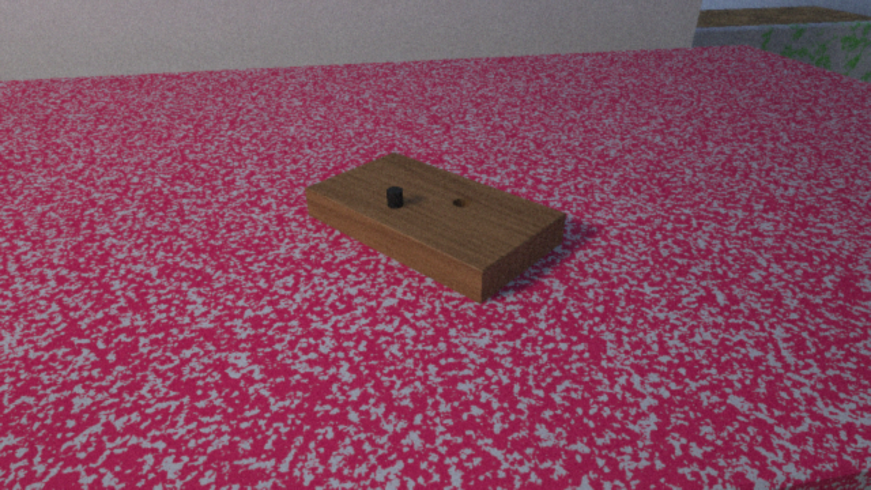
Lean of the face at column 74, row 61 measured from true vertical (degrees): 0°
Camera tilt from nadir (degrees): 58°
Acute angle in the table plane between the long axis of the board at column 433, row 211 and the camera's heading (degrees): 48°
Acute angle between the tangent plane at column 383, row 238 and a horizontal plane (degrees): 90°
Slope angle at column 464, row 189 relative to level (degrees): 0°
